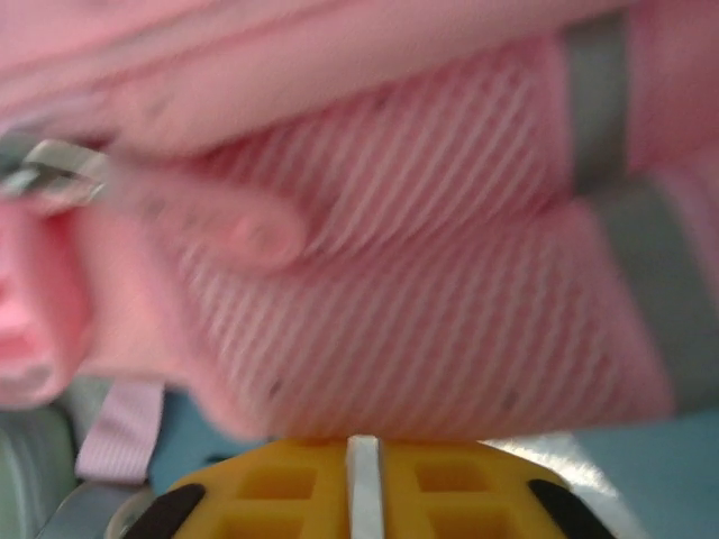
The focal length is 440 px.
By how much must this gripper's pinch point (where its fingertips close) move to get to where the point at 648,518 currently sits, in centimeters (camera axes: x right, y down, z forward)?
(7.9, 3.4, 2.8)

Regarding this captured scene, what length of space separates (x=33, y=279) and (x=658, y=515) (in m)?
0.164

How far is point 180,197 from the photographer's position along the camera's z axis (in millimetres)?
71

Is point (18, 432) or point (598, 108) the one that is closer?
point (598, 108)

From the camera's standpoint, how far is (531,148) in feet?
0.223

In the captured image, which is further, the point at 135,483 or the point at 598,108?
the point at 135,483

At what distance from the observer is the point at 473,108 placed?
67mm

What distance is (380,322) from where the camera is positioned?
74mm

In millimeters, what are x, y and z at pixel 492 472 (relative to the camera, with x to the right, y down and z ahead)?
(20, 31, 67)

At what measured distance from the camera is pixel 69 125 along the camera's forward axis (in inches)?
2.79

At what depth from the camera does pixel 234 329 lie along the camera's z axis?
0.256 ft

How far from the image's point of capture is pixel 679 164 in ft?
0.222

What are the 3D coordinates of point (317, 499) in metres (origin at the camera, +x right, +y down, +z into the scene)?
(-0.006, 0.032, 0.060)

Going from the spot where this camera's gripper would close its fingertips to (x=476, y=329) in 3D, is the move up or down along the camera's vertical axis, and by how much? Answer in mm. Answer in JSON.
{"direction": "up", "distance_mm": 26}

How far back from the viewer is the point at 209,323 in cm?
7.9

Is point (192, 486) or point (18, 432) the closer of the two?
point (192, 486)

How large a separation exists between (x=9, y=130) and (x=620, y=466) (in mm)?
161

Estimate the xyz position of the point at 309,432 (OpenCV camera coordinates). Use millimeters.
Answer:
(-9, 30, 80)

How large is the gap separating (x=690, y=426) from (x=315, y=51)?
0.418 ft

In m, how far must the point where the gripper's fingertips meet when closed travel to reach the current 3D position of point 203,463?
0.121

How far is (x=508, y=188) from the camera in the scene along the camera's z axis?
70 mm

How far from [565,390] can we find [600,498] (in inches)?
3.10

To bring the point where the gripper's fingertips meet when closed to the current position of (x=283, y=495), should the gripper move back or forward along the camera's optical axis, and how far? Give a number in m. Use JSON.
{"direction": "back", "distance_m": 0.021}

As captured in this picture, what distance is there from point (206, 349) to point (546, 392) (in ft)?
0.197
